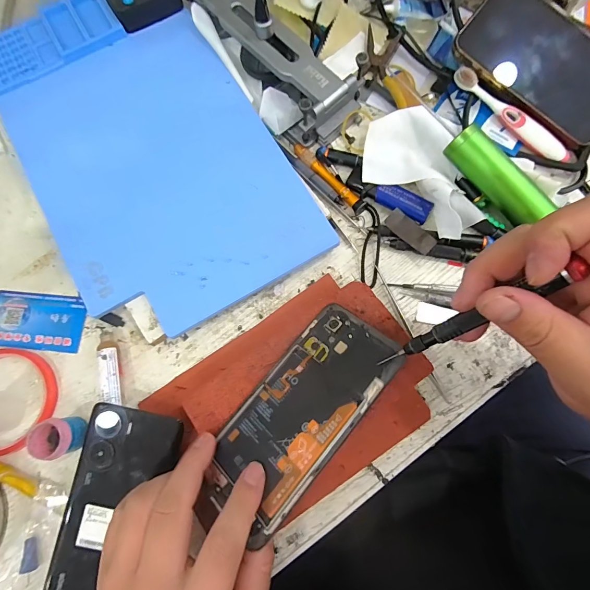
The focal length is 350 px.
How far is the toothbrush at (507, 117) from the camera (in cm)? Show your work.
Edges: (456, 70), (565, 162)
Actual span parallel to the image plane ≈ 13.7 cm
Apparent span = √((565 - 456)² + (162 - 70)²) = 143 px
Depth = focal length × actual span / apparent span = 350 × 13.7 / 143 = 33.5 cm
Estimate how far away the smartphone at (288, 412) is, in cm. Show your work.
Edges: (365, 322), (206, 531)
Actual span parallel to the image plane ≈ 18.5 cm
Apparent span = √((365 - 206)² + (531 - 322)²) = 263 px
Depth = focal length × actual span / apparent span = 350 × 18.5 / 263 = 24.6 cm
